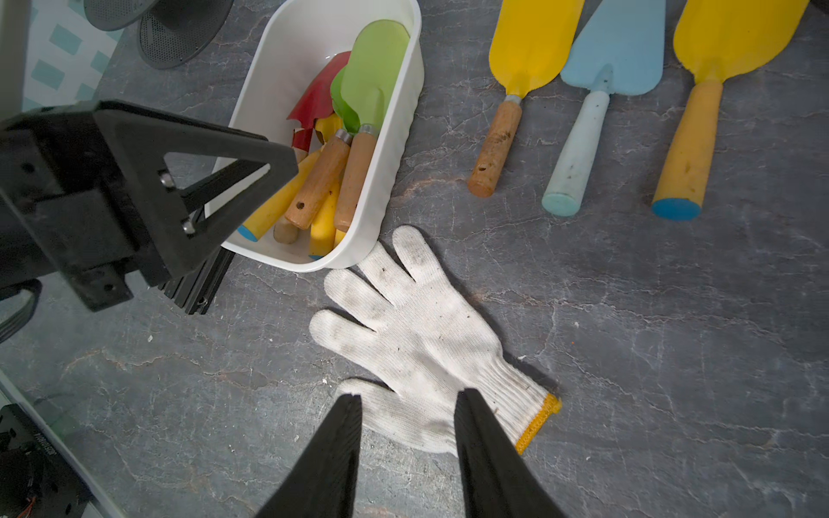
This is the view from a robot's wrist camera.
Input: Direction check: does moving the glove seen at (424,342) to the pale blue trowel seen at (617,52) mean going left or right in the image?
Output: right
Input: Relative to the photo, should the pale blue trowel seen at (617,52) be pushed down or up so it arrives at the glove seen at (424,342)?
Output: down
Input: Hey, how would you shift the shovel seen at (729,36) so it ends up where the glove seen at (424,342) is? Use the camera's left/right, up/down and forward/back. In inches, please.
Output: 9.1 left, then 8.8 down, then 1.0 forward
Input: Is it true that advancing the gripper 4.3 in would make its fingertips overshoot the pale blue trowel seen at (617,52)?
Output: Nope.
